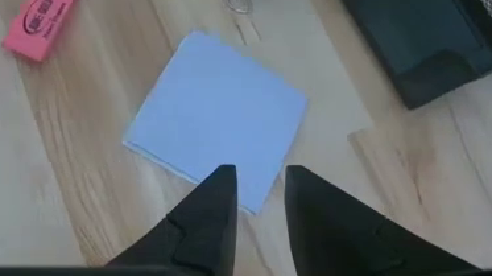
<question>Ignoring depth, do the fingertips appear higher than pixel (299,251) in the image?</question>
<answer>yep</answer>
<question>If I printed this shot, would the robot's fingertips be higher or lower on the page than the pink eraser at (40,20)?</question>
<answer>lower</answer>
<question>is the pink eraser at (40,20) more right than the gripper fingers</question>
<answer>nope</answer>
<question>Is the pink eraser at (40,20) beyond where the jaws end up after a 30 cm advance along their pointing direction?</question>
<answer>nope</answer>
